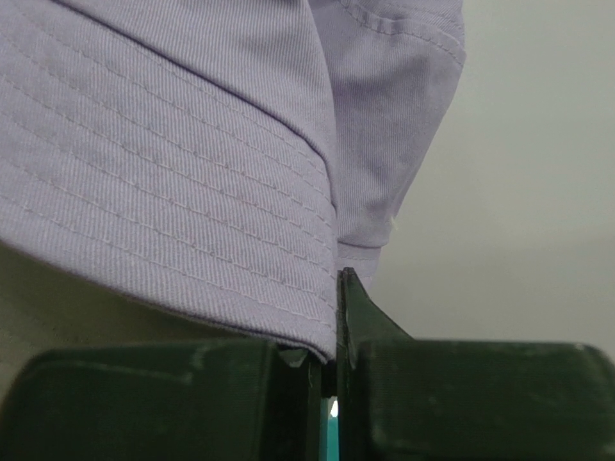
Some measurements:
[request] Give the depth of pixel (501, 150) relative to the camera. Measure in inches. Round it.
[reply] 21
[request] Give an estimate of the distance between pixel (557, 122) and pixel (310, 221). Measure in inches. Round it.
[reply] 21
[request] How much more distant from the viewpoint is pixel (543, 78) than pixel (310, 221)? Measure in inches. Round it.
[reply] 16
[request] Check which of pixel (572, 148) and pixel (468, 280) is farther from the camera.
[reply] pixel (468, 280)
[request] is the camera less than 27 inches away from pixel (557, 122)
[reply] Yes
